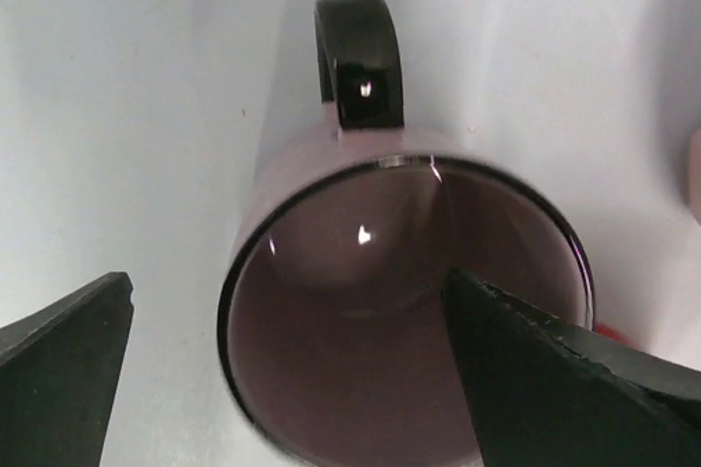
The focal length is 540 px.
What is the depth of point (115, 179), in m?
0.197
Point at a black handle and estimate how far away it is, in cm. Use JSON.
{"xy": [359, 60], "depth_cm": 10.9}
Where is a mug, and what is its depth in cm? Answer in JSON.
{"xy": [369, 205], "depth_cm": 19.7}
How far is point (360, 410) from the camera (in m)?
0.155
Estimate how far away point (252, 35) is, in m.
0.181
